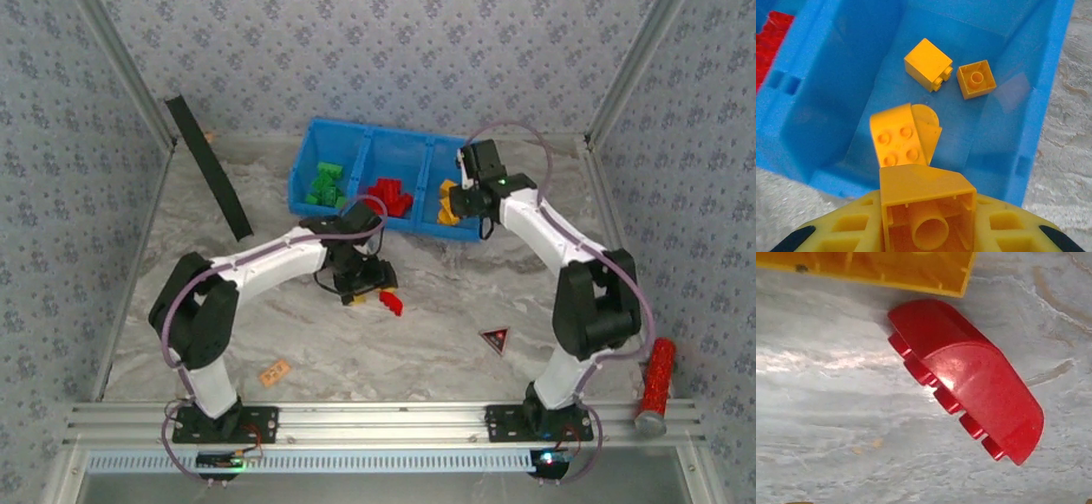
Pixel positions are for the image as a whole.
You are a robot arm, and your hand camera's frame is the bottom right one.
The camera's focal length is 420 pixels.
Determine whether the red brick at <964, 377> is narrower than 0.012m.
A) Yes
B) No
B)
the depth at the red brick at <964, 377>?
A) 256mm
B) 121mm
B)
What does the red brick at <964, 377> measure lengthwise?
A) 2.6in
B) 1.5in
A)
